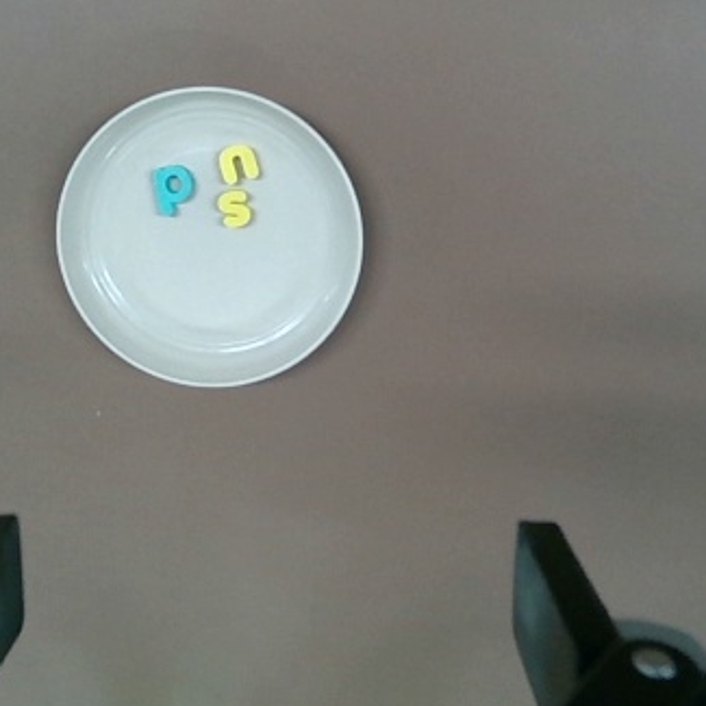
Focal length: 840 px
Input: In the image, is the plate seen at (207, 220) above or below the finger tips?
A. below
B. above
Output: B. above
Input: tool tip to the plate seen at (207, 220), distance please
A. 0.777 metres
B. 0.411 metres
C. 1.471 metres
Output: B. 0.411 metres
